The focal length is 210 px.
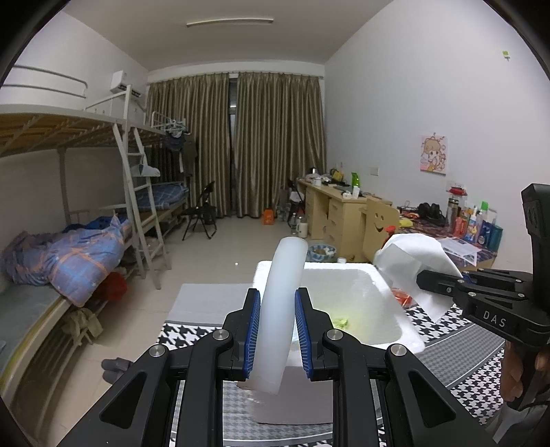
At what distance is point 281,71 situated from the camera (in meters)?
3.025

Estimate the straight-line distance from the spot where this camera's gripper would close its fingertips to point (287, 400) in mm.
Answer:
131

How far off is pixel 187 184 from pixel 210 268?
2114 millimetres

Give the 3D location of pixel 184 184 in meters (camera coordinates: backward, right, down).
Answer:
(-3.370, -1.613, -0.951)

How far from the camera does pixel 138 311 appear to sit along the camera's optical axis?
135.5 cm

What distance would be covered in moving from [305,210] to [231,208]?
1503mm

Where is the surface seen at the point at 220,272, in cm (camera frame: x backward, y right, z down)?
(-204.0, -55.9, 32.7)

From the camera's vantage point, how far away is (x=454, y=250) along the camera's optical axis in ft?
2.467

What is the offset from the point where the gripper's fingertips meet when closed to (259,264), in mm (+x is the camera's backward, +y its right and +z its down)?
(-167, -24, 1)

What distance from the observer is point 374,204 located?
126.7 cm

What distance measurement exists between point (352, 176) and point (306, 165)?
4.388 feet

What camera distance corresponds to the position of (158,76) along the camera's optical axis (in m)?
2.680

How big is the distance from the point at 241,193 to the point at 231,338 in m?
3.792

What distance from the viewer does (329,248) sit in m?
1.949

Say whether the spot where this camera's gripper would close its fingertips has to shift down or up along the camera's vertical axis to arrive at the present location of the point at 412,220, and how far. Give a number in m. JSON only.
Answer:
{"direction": "up", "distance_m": 0.162}

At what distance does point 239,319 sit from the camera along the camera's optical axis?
0.092 m

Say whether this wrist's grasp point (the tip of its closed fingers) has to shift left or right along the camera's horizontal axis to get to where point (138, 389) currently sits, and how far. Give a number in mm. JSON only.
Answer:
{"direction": "left", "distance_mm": 48}

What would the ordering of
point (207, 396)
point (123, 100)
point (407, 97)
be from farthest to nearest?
point (123, 100), point (407, 97), point (207, 396)

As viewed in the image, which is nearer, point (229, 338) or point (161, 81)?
point (229, 338)

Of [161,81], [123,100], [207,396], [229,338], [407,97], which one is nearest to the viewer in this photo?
[207,396]

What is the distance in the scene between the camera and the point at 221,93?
9.975ft

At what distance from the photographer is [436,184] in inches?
49.92

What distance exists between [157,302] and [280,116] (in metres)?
3.437

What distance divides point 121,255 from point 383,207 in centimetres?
173.1

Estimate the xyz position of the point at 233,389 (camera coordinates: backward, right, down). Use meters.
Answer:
(-0.256, -0.066, 0.225)

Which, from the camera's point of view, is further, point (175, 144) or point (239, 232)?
point (239, 232)
